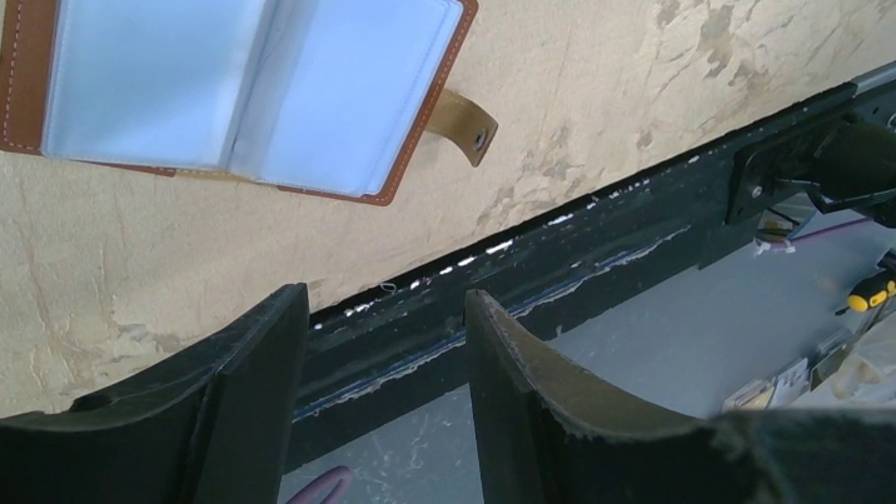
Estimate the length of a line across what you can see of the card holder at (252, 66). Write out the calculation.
Real size ≈ 15.5 cm
Opposite edges: (7, 11), (446, 74)
Size in pixels = √((446 − 7)² + (74 − 11)²) = 443 px
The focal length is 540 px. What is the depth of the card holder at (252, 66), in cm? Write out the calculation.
Distance from the camera = focal length × real size ÷ size in pixels = 540 × 15.5 ÷ 443 = 18.9 cm
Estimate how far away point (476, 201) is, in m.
0.299
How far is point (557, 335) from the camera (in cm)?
40.1
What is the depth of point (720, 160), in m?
0.385
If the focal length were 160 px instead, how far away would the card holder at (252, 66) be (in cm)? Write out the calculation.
Distance from the camera = focal length × real size ÷ size in pixels = 160 × 15.5 ÷ 443 = 5.6 cm
